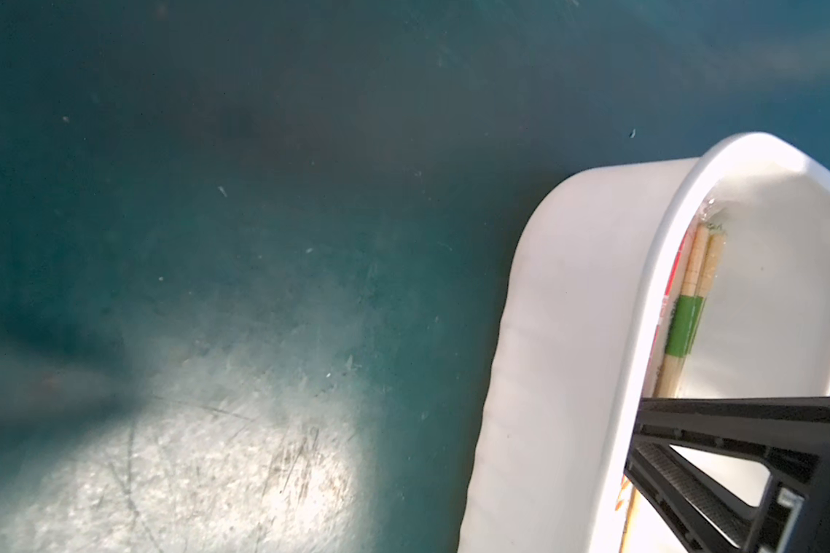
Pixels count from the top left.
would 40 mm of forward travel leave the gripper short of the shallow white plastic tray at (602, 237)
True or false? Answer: True
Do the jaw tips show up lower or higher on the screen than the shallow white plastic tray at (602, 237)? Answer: Lower
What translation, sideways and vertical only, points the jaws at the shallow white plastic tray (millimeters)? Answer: 44 mm right and 34 mm up
